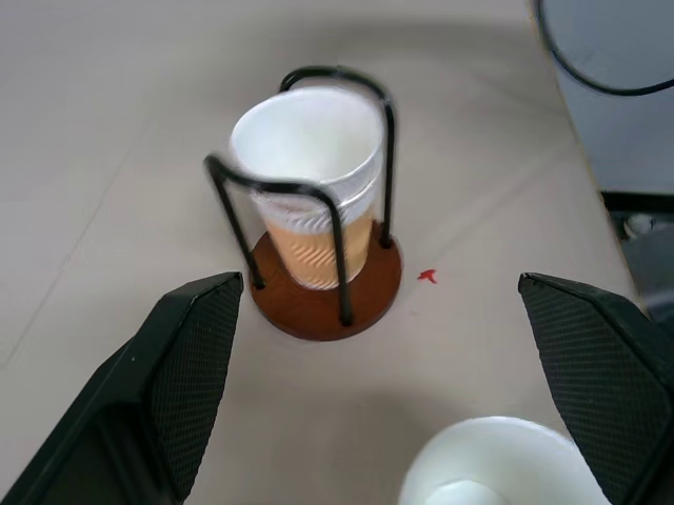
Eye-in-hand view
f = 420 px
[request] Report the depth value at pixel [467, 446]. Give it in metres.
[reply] 0.156
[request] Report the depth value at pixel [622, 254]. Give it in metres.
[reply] 0.283
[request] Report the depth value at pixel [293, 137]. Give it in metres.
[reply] 0.227
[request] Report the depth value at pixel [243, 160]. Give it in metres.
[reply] 0.205
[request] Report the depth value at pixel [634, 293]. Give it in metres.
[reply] 0.265
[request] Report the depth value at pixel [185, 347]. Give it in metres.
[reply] 0.070
